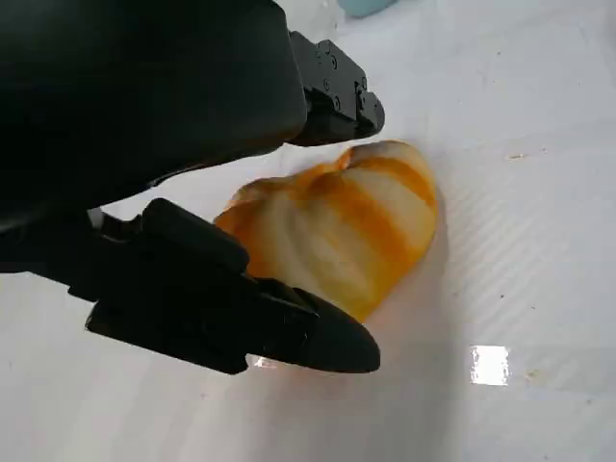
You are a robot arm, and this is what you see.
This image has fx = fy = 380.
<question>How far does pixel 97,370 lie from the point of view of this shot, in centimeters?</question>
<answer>21.5</answer>
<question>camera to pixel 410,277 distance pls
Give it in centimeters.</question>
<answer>15.0</answer>
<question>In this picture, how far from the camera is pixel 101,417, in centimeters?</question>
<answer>19.0</answer>
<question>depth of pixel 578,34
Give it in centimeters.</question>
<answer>18.3</answer>
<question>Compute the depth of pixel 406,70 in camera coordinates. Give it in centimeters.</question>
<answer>23.4</answer>
